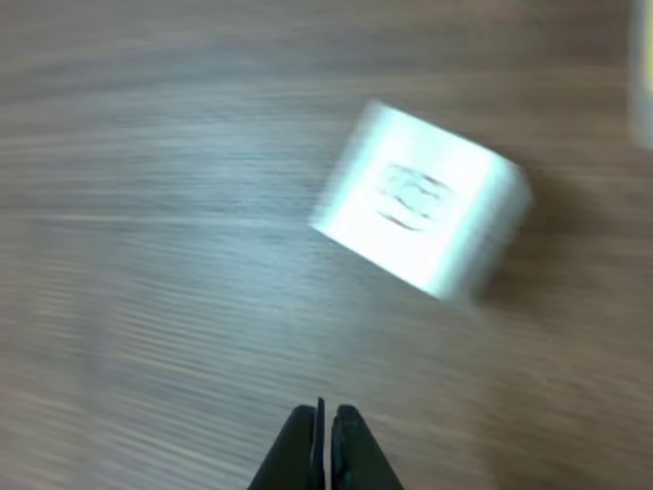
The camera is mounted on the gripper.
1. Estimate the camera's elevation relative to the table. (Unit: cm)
It's 13.5 centimetres up.
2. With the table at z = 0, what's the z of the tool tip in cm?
I'd estimate 4.6 centimetres.
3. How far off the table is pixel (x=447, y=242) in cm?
It's 3.1 centimetres up.
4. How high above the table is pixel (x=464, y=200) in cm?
Its height is 3.1 centimetres.
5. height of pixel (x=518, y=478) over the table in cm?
It's 0.0 centimetres up.
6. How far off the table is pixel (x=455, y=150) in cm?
Its height is 3.1 centimetres.
